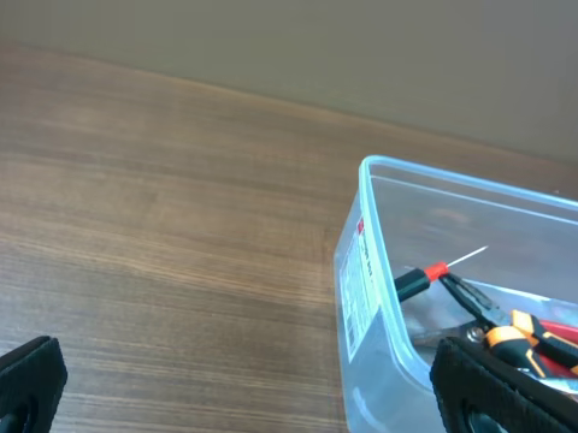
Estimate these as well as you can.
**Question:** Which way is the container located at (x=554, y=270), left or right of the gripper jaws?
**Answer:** Right

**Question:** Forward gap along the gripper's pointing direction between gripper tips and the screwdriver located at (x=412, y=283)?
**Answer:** 176 mm

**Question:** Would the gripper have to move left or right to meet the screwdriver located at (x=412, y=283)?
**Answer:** Right

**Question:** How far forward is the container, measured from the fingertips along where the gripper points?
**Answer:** 218 mm

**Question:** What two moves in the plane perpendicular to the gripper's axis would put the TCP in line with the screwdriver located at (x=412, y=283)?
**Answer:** Right 124 mm, down 105 mm

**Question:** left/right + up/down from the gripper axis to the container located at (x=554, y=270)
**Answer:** Right 270 mm, down 121 mm

